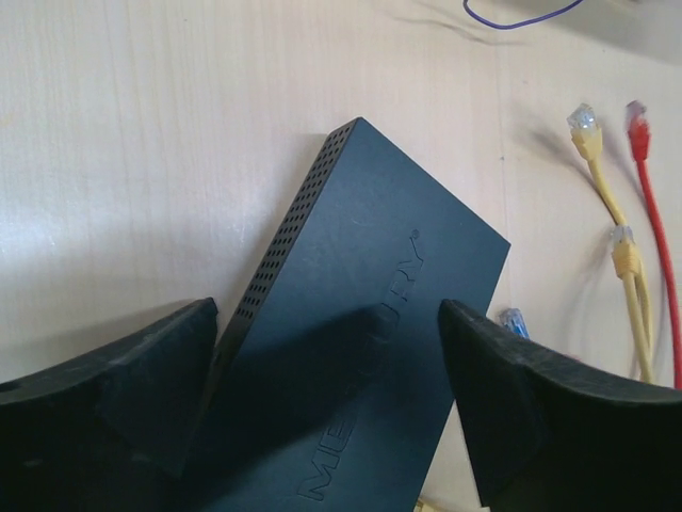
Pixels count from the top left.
**Question:** Of the spot at (493, 387) and the spot at (295, 453), which is a longer way from the camera?
**Answer:** spot at (295, 453)

**Question:** Please tell me the depth of the spot at (262, 73) as seen from the camera. (in inches)
**Answer:** 6.5

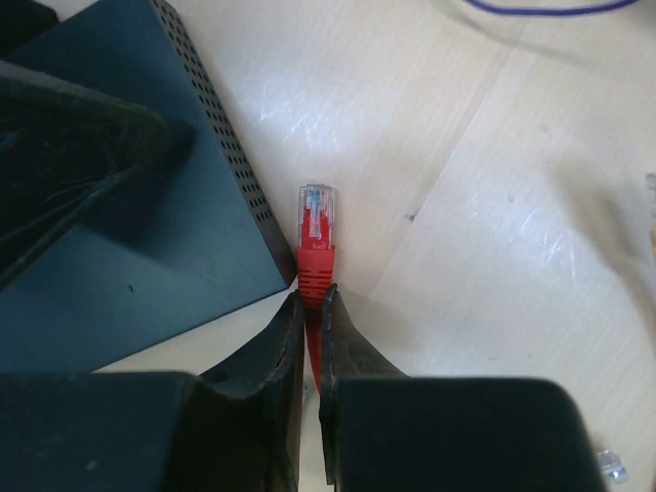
**Question:** Of the spot at (87, 245) and the spot at (51, 149), which is a longer way from the camera?
**Answer:** spot at (87, 245)

**Question:** Please tell me the depth of the spot at (401, 264) as seen from the camera. (in inches)
**Answer:** 5.8

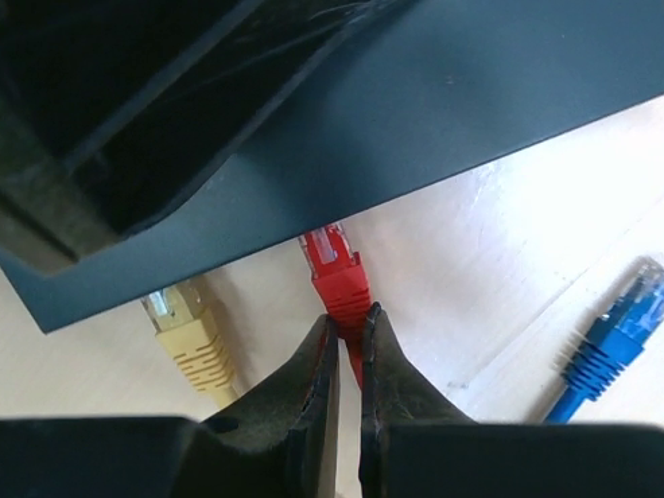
**Question:** Of the spot at (419, 404) and the spot at (381, 32), which is a longer way from the camera?
**Answer:** spot at (381, 32)

**Question:** Please tell me the depth of the spot at (470, 249) as seen from the camera. (in inches)
**Answer:** 5.8

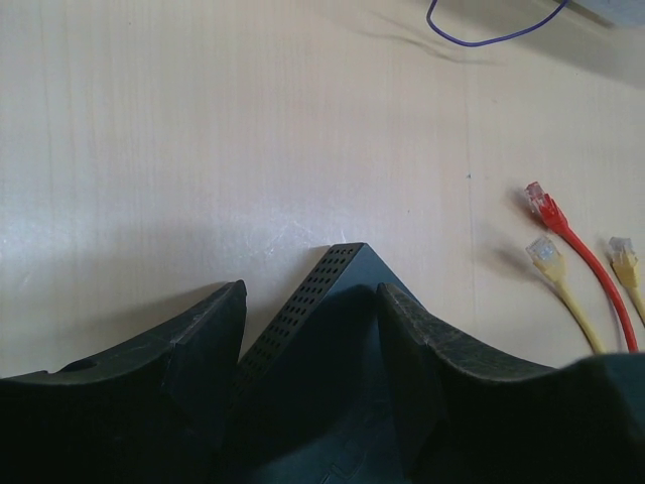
**Question:** Of the spot at (496, 168) and the spot at (124, 92), which is a longer way from the camera?
**Answer:** spot at (496, 168)

**Question:** Please tell me the depth of the spot at (176, 99) as seen from the camera. (in inches)
**Answer:** 5.7

